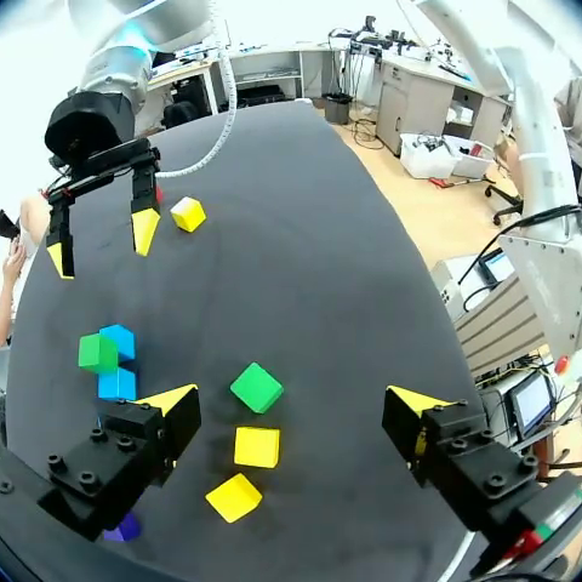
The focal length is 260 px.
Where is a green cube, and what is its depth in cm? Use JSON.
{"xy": [256, 388], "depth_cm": 19.0}
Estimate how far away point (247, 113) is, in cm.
49.4
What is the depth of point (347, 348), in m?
0.231
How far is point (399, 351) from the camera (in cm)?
22.6
